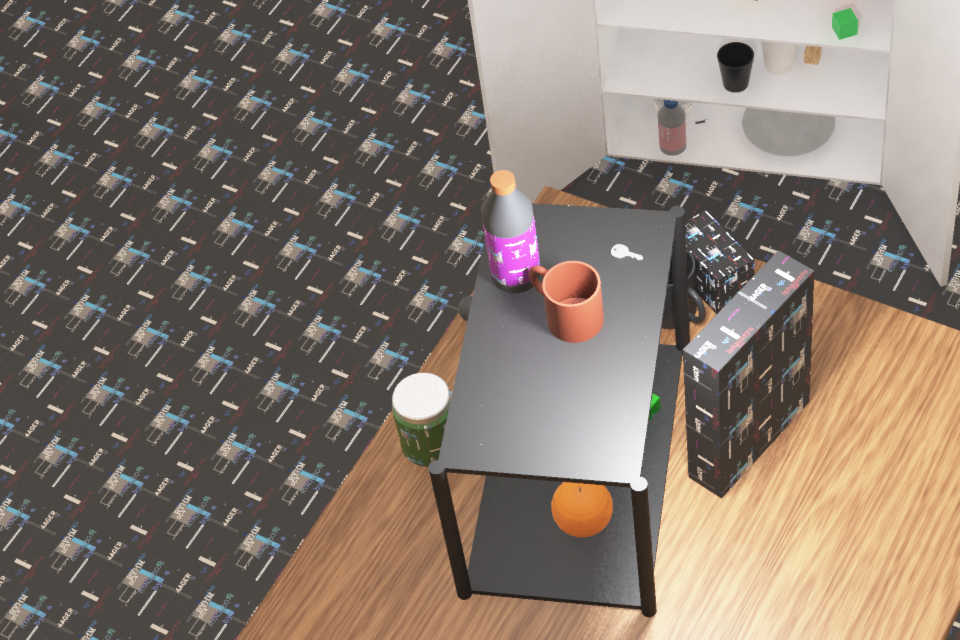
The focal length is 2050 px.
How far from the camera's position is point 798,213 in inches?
168.48

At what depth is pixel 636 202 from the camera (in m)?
4.344

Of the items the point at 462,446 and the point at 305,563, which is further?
the point at 305,563

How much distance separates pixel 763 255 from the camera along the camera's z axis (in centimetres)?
422.2

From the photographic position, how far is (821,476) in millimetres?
2793

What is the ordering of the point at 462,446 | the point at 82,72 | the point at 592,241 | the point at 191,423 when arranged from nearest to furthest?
1. the point at 462,446
2. the point at 592,241
3. the point at 191,423
4. the point at 82,72

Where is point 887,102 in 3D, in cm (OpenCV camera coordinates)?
(81.6, -43.5, 410.3)

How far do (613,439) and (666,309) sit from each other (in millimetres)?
479

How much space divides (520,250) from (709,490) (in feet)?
1.524

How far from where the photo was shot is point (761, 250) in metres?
4.230

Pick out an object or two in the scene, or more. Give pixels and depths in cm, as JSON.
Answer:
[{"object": "key", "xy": [624, 253], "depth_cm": 266.5}, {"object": "box", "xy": [748, 373], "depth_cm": 263.4}]

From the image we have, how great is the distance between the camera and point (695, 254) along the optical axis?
2.944 meters

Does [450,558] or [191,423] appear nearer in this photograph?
[450,558]

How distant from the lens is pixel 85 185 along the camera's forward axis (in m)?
4.542

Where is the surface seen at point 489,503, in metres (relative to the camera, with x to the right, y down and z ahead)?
(0.013, 0.252, 2.811)

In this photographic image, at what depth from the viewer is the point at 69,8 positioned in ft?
16.070

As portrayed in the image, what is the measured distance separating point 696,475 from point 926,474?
0.310m

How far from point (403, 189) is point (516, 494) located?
1716 mm
